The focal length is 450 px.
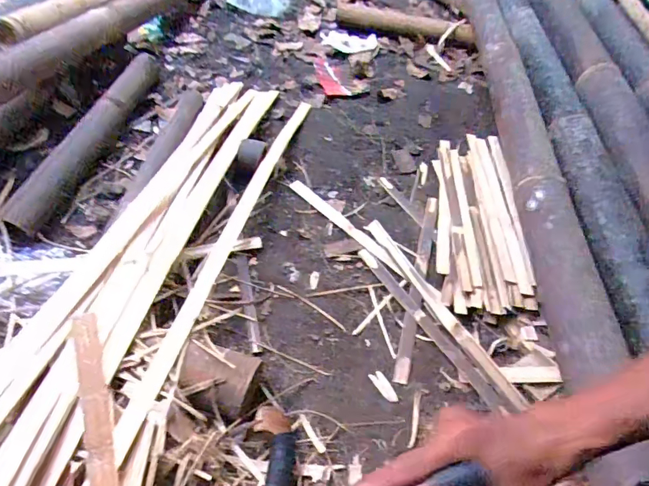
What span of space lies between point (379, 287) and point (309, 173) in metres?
0.31

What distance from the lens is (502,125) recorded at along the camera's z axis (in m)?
0.98

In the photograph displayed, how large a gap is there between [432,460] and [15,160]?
894 mm

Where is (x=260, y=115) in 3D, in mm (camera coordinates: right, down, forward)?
(-152, -303, 1080)

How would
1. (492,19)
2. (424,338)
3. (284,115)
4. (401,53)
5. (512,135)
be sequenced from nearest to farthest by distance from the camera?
(424,338)
(512,135)
(284,115)
(492,19)
(401,53)

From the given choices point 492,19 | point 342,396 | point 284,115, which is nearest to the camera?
point 342,396

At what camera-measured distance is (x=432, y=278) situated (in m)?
0.78

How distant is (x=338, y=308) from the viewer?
75.2cm

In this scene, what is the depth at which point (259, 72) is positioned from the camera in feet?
3.90

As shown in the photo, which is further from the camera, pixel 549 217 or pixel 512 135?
pixel 512 135

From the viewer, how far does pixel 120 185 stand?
87.9 cm

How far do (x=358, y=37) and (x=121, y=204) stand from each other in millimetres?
878

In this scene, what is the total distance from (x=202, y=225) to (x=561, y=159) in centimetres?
66.7

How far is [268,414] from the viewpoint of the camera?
0.59 m

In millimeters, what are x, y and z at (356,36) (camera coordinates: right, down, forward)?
(95, -619, 1363)

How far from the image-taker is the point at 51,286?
70.4cm

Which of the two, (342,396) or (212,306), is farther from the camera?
(212,306)

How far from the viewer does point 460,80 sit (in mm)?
1280

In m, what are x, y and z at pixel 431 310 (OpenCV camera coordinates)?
(0.175, 0.110, 0.744)

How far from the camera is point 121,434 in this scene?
51.8 cm

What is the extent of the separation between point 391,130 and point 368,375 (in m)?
0.63

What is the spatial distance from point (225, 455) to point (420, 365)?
30.8 centimetres
